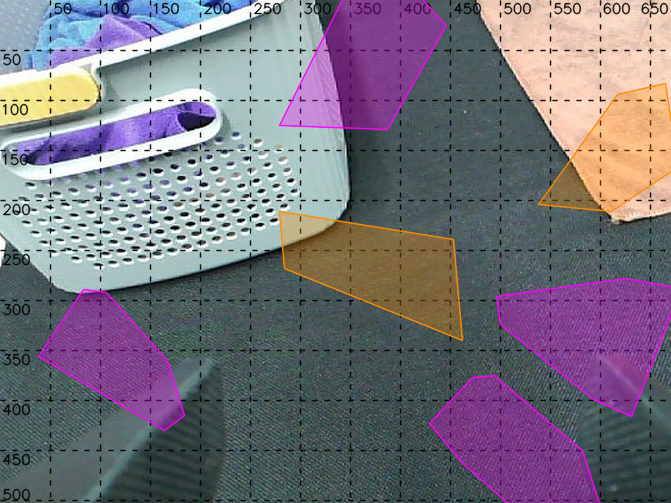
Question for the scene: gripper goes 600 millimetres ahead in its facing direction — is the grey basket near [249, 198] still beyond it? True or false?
false
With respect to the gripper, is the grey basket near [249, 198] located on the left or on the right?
left
